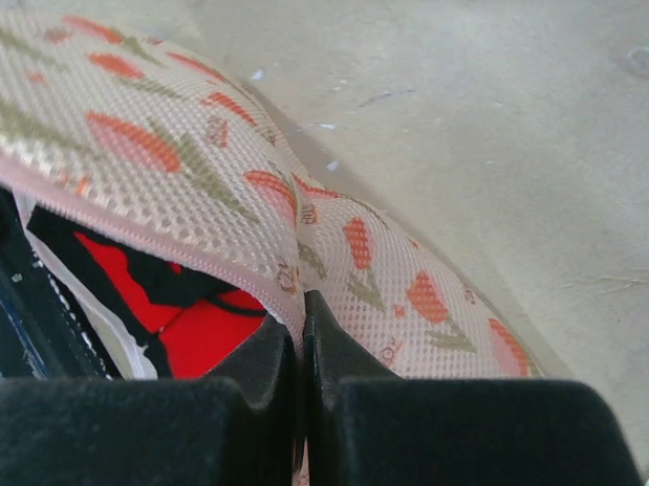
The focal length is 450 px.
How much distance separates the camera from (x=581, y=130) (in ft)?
0.689

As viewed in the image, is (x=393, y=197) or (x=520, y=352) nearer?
(x=520, y=352)

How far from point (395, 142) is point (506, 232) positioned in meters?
0.072

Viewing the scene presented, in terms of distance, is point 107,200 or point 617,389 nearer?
point 107,200

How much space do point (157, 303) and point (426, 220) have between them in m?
0.173

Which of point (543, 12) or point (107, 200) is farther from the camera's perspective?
point (543, 12)

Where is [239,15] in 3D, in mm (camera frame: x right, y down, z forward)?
(-50, -134, 264)

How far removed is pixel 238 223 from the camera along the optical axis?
0.414ft

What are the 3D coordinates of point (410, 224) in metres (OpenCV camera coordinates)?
(0.045, -0.010, 0.243)

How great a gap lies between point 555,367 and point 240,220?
182 mm

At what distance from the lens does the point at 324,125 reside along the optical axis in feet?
0.833

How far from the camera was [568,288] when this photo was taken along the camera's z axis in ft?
0.720

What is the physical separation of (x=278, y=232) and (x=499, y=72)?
15.0 centimetres

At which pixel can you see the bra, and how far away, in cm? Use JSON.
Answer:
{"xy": [199, 327], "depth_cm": 27.7}

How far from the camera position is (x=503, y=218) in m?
0.226

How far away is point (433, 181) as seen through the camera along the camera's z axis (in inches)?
9.29

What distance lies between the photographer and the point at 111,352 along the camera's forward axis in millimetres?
338

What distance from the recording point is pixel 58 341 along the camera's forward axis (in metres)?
0.353
